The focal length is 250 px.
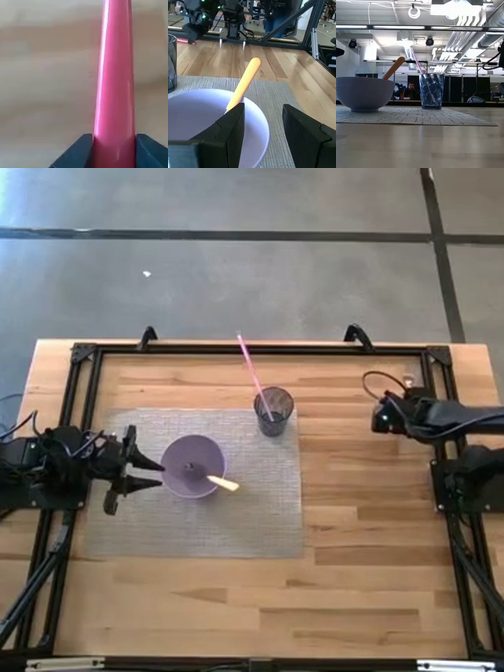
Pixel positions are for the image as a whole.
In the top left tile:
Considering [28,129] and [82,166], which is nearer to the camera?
[82,166]

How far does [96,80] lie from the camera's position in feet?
0.373

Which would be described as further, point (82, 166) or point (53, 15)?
point (53, 15)

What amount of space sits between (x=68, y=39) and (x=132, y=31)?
30 mm

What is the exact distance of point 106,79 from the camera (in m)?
0.104

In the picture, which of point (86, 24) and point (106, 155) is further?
point (86, 24)

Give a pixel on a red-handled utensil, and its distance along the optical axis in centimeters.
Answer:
(116, 79), 10.3 centimeters

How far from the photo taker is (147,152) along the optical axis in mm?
84

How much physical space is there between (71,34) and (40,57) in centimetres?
1.8

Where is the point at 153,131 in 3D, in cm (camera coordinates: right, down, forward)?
(3.1, 2.1, 10.8)

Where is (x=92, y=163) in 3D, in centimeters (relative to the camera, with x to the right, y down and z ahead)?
(0.3, 2.8, 8.5)

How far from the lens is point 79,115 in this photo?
0.109 metres

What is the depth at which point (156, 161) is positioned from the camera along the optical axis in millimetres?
76

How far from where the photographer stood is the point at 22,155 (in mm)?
103

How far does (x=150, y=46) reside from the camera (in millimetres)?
122

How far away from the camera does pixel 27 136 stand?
0.106 meters
